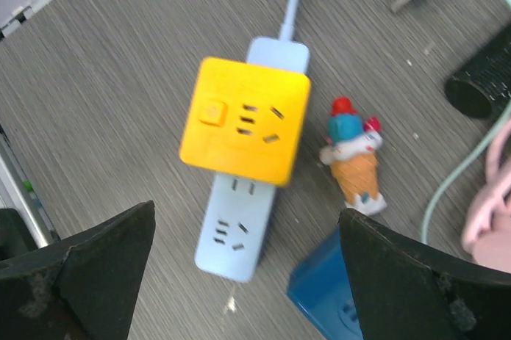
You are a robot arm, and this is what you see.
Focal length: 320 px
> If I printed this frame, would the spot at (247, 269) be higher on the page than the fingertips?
No.
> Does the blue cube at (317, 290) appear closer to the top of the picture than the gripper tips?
No.
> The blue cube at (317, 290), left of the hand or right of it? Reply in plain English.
Measured against the claw, the blue cube at (317, 290) lies right.
